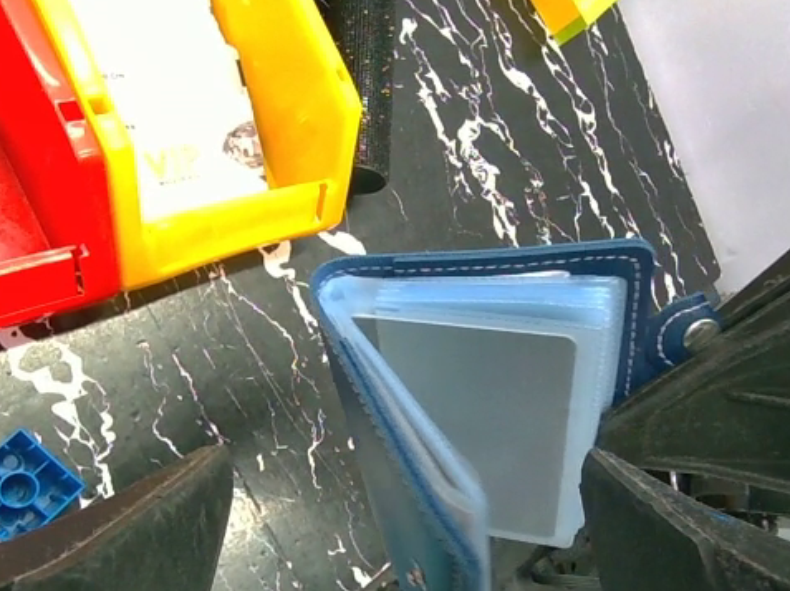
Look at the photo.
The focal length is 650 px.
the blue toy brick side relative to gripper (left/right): Left
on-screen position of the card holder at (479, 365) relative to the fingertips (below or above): Above
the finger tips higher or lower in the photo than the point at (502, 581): Higher
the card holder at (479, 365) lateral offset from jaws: Right by 1.7 cm
